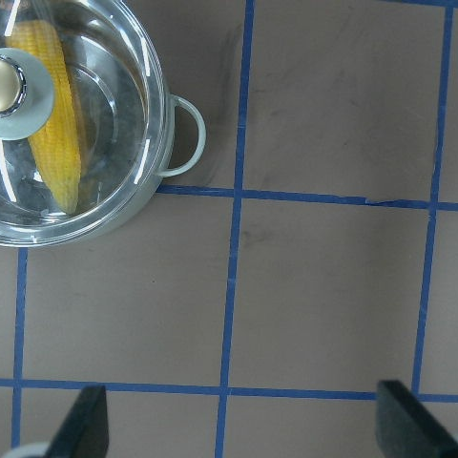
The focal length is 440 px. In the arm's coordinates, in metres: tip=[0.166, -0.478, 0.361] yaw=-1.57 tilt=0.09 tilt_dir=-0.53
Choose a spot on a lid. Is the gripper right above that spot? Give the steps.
Lid: pixel (34, 107)
Spot straight below the gripper: (203, 273)
Gap right in the picture ≈ -0.131 m
Gap up in the picture ≈ 0.149 m
Picture right, in the arm's axes = (cos(yaw), sin(yaw)) = (cos(-1.57), sin(-1.57)) = (0.001, -1.000)
Picture up, in the arm's axes = (-sin(yaw), cos(yaw)) = (1.000, 0.001)
Move = gap right × picture right + gap up × picture up = -0.131 × (0.001, -1.000) + 0.149 × (1.000, 0.001) = (0.149, 0.131) m
New position = tip + move = (0.166, -0.478) + (0.149, 0.131) = (0.315, -0.347) m
Distance to move = √(0.149² + 0.131²) = 0.198 m
Lined up (within 0.02 m)? 0.198 ≥ 0.02, so no
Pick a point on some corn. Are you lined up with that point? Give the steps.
Corn: pixel (55, 150)
Spot straight below the gripper: (203, 273)
Gap right in the picture ≈ -0.140 m
Gap up in the picture ≈ 0.130 m
Picture right, in the arm's axes = (cos(yaw), sin(yaw)) = (cos(-1.57), sin(-1.57)) = (0.001, -1.000)
Picture up, in the arm's axes = (-sin(yaw), cos(yaw)) = (1.000, 0.001)
Move = gap right × picture right + gap up × picture up = -0.140 × (0.001, -1.000) + 0.130 × (1.000, 0.001) = (0.130, 0.140) m
New position = tip + move = (0.166, -0.478) + (0.130, 0.140) = (0.296, -0.338) m
Distance to move = √(0.130² + 0.140²) = 0.191 m
Lined up (within 0.02 m)? 0.191 ≥ 0.02, so no
